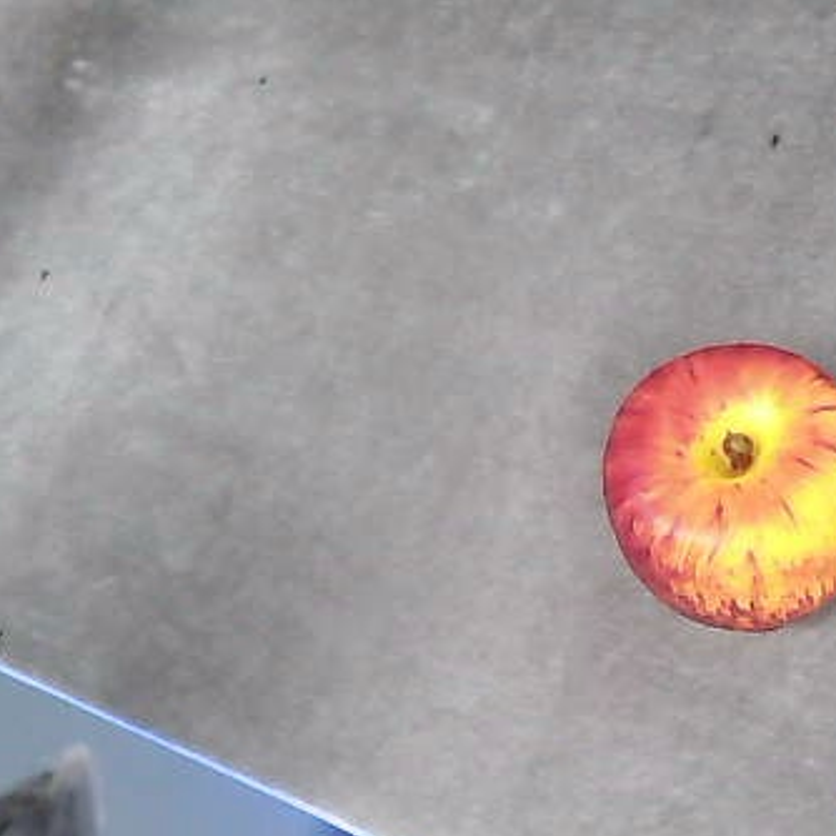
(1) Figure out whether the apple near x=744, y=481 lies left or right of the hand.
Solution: right
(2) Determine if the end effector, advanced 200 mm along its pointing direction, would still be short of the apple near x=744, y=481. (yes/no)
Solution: No
